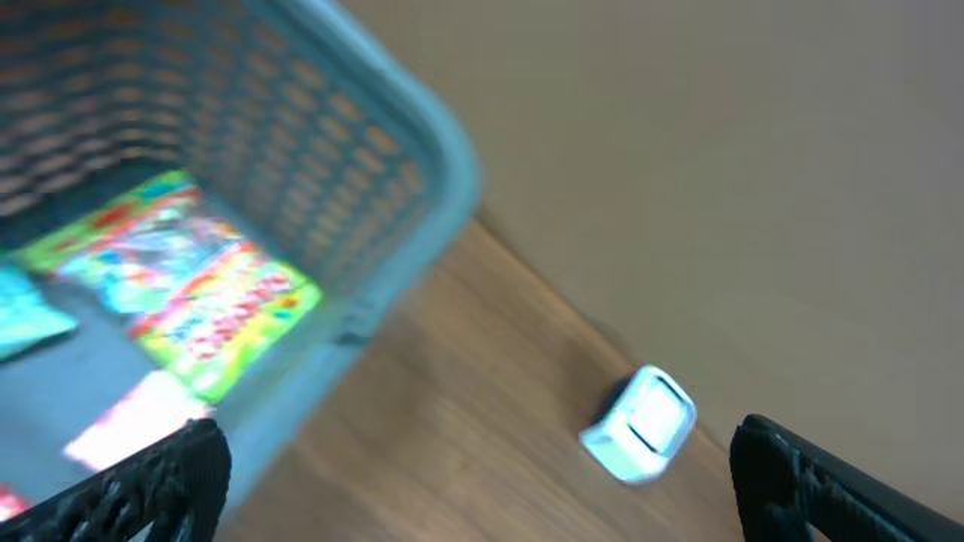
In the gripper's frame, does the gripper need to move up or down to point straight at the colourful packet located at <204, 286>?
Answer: Down.
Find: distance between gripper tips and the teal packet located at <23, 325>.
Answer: 16.3 in.
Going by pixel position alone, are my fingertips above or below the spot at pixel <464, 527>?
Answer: Above.
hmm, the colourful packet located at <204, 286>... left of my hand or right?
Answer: Left.
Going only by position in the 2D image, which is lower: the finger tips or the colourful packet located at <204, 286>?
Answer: The finger tips.
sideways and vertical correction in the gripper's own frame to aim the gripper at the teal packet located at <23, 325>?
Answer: Left 13.0 in, down 4.5 in.
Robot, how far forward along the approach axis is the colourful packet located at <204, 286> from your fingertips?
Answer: 11.7 in.
